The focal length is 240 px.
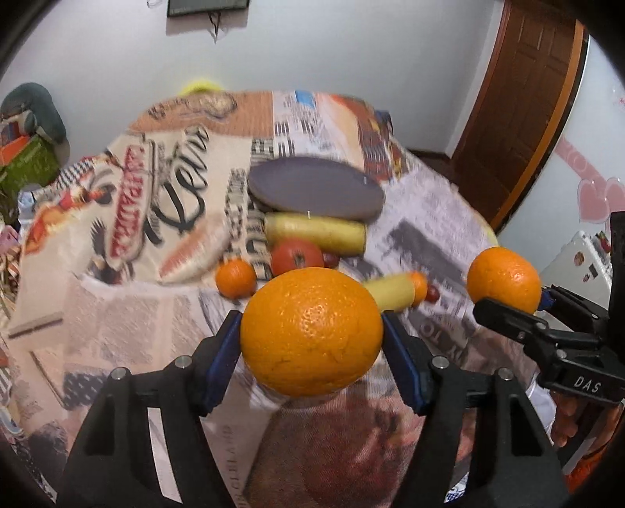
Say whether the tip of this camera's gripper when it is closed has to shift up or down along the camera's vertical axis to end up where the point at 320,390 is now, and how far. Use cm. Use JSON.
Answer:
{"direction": "down", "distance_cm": 2.2}

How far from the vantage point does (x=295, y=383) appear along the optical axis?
3.30 inches

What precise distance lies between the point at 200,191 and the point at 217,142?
0.498 ft

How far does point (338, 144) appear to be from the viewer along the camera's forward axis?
1.453ft

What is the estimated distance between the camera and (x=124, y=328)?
15.4 cm

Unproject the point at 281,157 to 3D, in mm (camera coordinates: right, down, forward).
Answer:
(-54, -157, 376)

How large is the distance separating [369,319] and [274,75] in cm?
140.1

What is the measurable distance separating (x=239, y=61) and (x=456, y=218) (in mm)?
1258

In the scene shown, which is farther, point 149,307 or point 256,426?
point 149,307

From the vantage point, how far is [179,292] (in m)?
0.199

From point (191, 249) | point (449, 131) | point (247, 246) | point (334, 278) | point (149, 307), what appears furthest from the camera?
point (449, 131)

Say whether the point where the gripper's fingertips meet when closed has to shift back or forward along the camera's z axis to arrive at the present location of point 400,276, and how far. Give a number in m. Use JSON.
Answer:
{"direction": "forward", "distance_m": 0.085}

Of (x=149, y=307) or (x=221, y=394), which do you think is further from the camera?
(x=149, y=307)

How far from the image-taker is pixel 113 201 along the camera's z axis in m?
0.232

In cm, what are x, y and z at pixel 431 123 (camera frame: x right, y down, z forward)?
(99.5, -108.5, 164.4)

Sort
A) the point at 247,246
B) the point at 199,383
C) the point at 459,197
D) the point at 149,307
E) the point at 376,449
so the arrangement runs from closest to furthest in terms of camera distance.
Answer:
the point at 199,383, the point at 376,449, the point at 149,307, the point at 247,246, the point at 459,197

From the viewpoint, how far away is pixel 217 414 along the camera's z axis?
0.127 meters

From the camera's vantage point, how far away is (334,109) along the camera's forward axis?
51.9 centimetres

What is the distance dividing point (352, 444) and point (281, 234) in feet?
0.645

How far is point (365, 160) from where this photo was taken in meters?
0.423

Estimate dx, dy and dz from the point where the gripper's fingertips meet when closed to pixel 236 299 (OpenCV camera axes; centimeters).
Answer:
(-6.9, 0.8, 7.6)

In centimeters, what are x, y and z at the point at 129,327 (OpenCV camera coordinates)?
(-16.0, 6.6, 15.6)

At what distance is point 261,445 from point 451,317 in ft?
0.735

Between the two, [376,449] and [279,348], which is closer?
[279,348]

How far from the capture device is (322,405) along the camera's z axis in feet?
0.493

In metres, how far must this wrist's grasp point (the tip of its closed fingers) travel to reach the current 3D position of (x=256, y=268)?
0.117

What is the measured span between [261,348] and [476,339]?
248mm
